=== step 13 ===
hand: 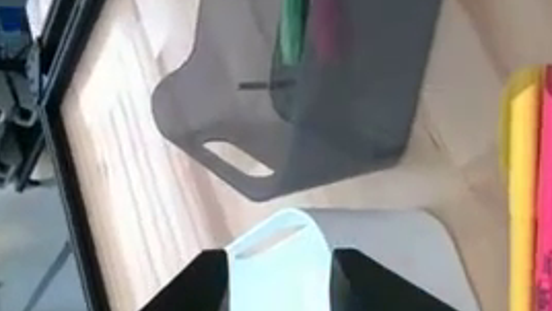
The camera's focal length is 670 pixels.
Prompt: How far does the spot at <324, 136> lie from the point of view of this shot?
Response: 314 millimeters

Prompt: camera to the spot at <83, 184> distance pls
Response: 745 millimeters

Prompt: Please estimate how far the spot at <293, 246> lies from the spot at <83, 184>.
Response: 434 millimeters

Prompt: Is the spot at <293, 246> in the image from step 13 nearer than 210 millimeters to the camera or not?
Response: no

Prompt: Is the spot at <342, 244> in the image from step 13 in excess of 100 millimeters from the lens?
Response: yes

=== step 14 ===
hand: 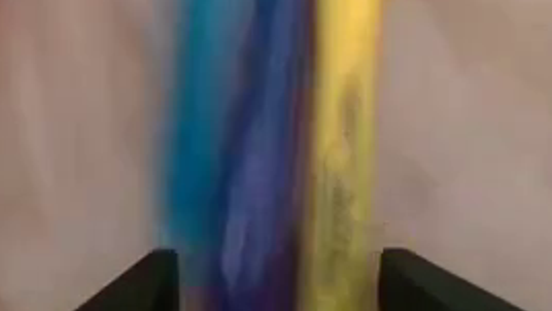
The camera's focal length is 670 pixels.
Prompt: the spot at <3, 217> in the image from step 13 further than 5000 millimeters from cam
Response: no

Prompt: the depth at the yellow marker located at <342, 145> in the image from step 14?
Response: 107 millimeters

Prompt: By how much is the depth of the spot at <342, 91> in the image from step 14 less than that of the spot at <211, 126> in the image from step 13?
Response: 286 millimeters

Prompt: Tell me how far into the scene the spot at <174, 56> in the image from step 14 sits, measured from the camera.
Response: 117 millimeters

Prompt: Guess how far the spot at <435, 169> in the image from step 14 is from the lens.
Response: 115 millimeters

